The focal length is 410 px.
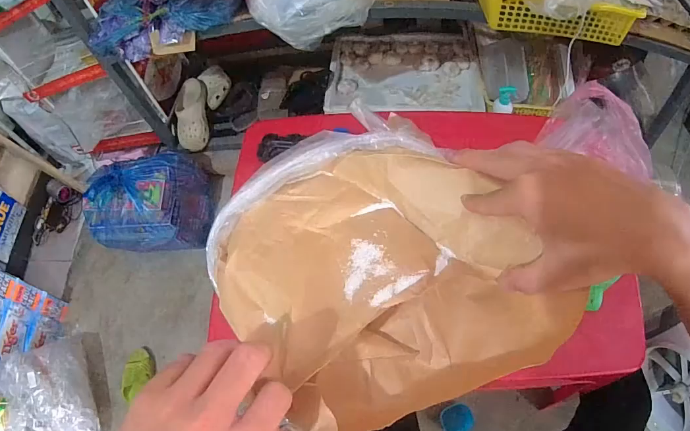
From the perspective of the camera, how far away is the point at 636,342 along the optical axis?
0.44 m

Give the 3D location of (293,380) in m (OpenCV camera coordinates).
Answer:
(-0.035, 0.112, 0.259)

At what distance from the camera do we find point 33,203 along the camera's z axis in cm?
122.9

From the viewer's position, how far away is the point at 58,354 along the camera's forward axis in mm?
874

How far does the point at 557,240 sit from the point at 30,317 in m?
1.34

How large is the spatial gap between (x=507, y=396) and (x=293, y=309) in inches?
31.41

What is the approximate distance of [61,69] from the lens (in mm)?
965

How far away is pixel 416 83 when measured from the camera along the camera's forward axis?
3.661 feet

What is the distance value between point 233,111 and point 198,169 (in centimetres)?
21.1

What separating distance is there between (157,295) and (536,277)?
1.06 m

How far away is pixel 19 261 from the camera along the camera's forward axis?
3.719ft

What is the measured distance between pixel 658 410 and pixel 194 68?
1709 mm

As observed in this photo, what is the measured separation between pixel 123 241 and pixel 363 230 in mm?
924

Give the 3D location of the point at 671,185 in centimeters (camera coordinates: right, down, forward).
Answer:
(95.9, -13.6, 91.3)

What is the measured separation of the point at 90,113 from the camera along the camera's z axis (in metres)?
1.06

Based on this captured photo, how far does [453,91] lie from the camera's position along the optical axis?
1083mm

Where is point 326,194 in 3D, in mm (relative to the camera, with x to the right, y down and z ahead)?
(-17, -19, 382)

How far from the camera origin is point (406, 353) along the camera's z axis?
30.7cm
